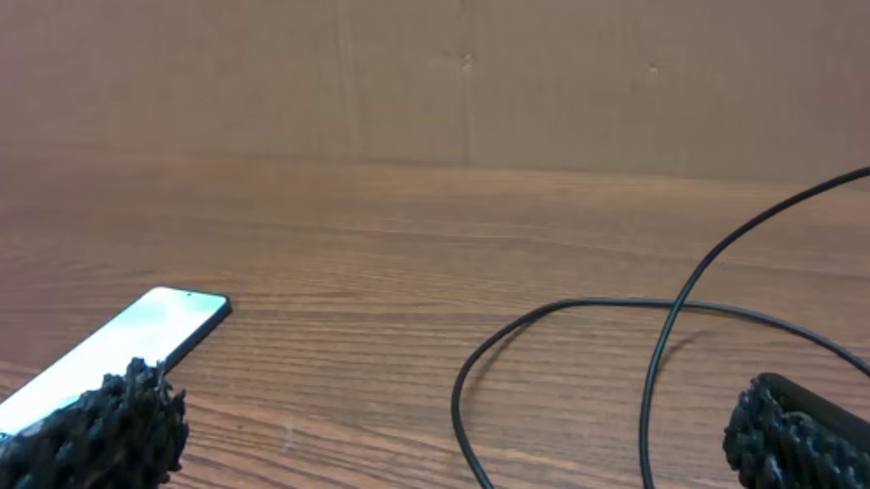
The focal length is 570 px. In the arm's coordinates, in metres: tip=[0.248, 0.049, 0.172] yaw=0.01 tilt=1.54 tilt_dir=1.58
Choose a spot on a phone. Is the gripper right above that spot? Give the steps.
Phone: at (164, 324)
Spot straight below the gripper: below the picture
Offset right in the picture ≈ -0.229 m
Offset up in the picture ≈ 0.249 m
Picture right, in the arm's axes = (cos(yaw), sin(yaw)) = (cos(0.01), sin(0.01)) = (1.000, 0.010)
Picture up, in the arm's axes = (-sin(yaw), cos(yaw)) = (-0.010, 1.000)
Move = offset right · picture right + offset up · picture up = -0.229 · (1.000, 0.010) + 0.249 · (-0.010, 1.000) = (-0.231, 0.247) m
New position = tip + move = (0.248, 0.049) + (-0.231, 0.247) = (0.017, 0.296) m
Length of the move = √((-0.231)² + 0.247²) = 0.338 m
Lined up (within 0.02 m)? 0.338 ≥ 0.02, so no
